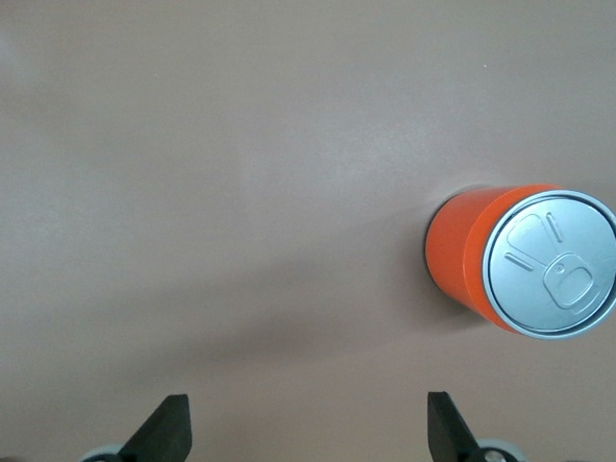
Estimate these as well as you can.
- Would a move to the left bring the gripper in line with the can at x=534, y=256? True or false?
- False.
